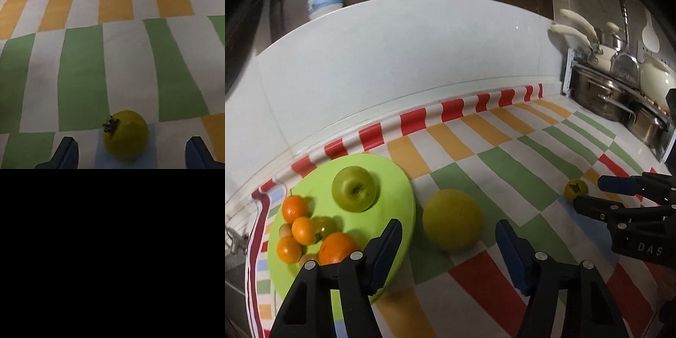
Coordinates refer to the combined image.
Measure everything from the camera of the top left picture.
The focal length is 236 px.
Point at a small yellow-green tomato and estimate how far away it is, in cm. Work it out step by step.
Position in the image: (126, 133)
Opposite edges: (119, 111), (131, 159)
Size in pixels = sqrt((131 - 119)**2 + (159 - 111)**2) = 49 px
Physical size ~ 2.9 cm
Depth = focal length * physical size / size in pixels = 236 * 2.9 / 49 = 14.0 cm
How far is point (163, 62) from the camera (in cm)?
19.3
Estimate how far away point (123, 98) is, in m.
0.173
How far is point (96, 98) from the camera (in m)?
0.174
